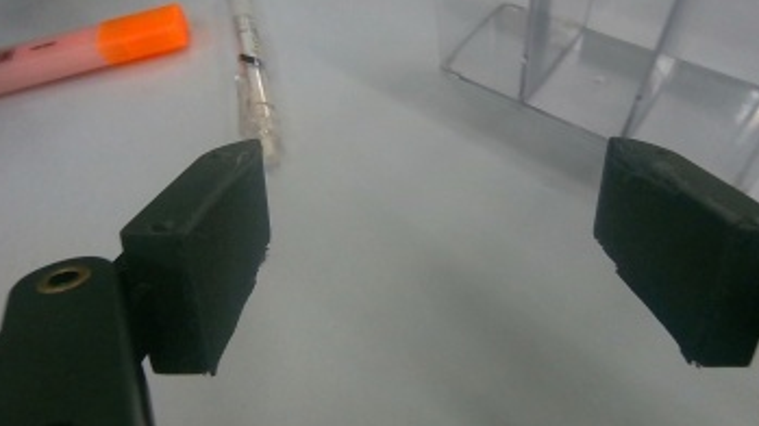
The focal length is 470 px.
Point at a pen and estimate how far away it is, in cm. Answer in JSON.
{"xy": [257, 109], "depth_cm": 20.9}
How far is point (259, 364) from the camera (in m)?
0.145
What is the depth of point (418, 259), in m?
0.159
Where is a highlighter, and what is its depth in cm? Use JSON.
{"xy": [148, 33], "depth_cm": 22.9}
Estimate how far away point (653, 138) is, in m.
0.162
